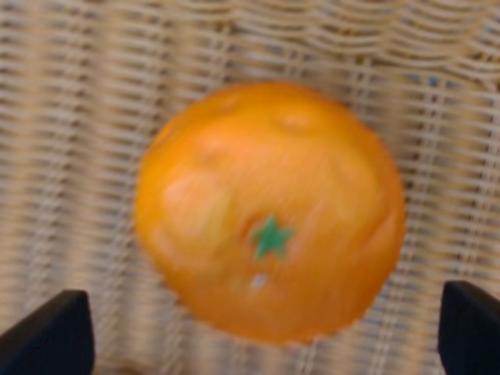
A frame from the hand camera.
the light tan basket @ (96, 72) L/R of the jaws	Left.
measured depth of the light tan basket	17 cm.
